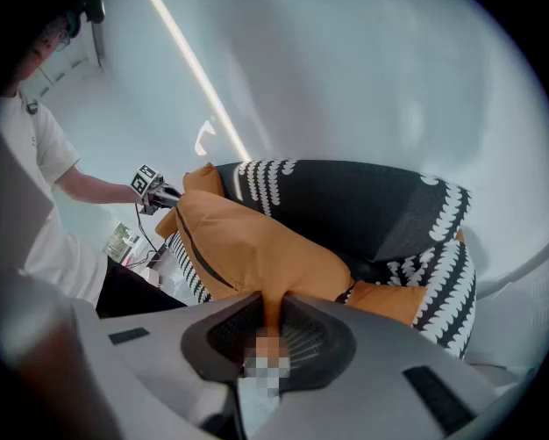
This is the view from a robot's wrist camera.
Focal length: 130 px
Pixel column 172, row 119 sits 69 cm from the camera.
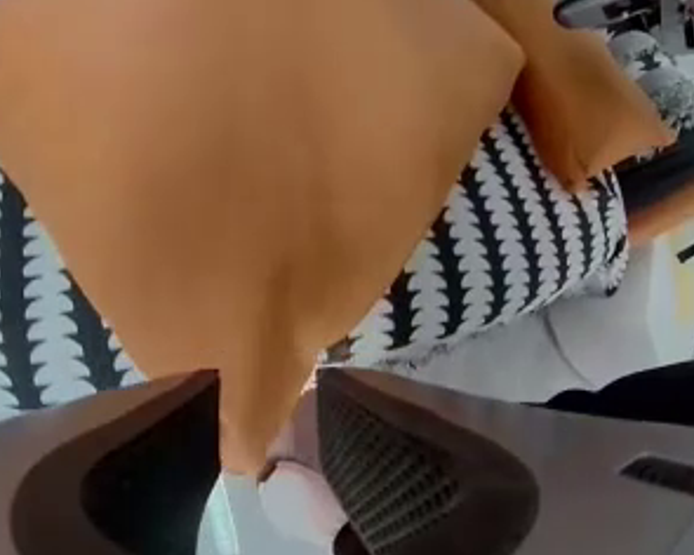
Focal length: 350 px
Pixel column 163, row 177 sits 19 cm from the camera.
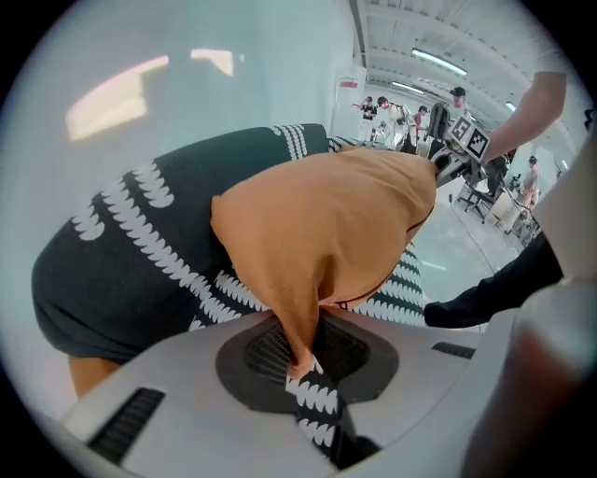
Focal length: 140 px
Pixel column 404, row 286 sits 31 cm from the camera.
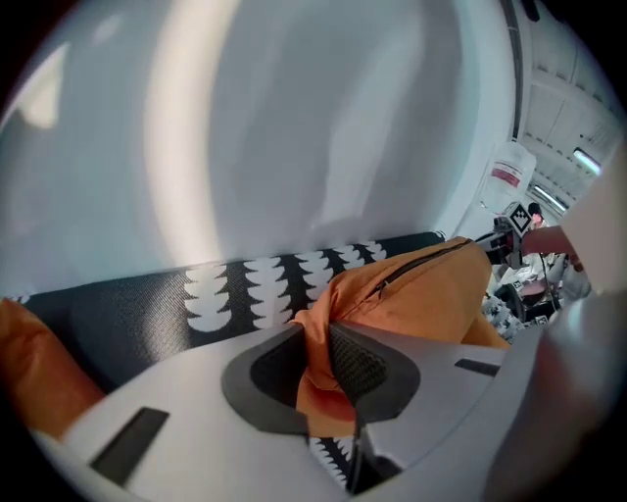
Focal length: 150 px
Pixel column 419, row 229 sits 40 cm from the camera.
